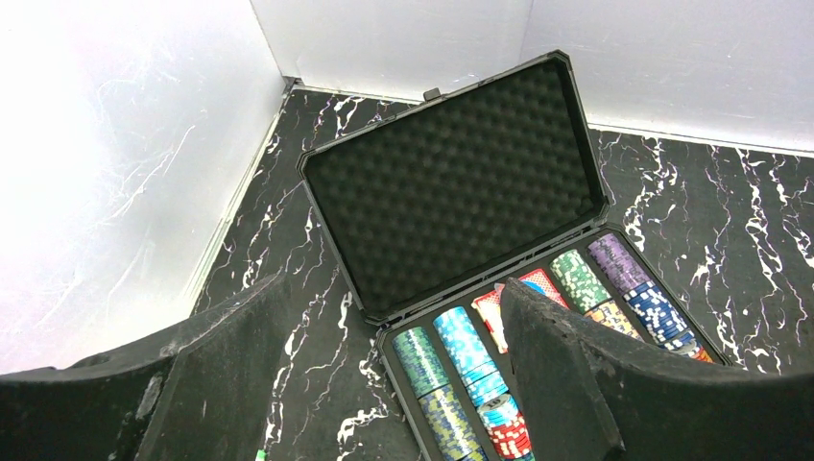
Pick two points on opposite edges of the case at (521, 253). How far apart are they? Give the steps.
Actual size ≈ 31.7 cm
Edges: (371, 322), (605, 215)
Size in pixels = √((605 − 371)² + (322 − 215)²) = 257 px
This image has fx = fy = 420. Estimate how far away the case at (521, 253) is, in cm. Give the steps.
Distance = focal length × actual size ÷ size in pixels = 420 × 31.7 ÷ 257 = 51.8 cm
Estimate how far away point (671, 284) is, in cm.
52.4
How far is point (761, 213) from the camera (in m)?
0.557
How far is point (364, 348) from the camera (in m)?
0.518
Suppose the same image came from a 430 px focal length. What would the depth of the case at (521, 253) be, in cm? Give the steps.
Distance = focal length × actual size ÷ size in pixels = 430 × 31.7 ÷ 257 = 53.0 cm
